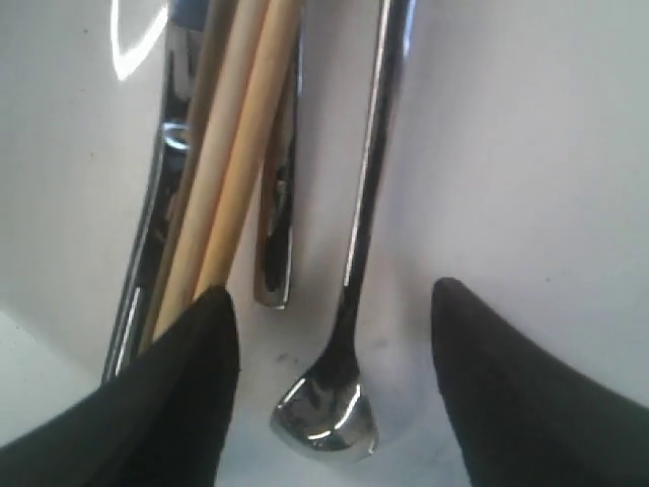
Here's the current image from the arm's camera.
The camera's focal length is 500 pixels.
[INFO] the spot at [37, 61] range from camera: 13.1 centimeters
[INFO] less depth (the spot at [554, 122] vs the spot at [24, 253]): The spot at [554, 122]
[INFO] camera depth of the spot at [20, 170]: 14.3 centimeters
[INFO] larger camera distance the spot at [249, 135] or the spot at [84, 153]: The spot at [84, 153]
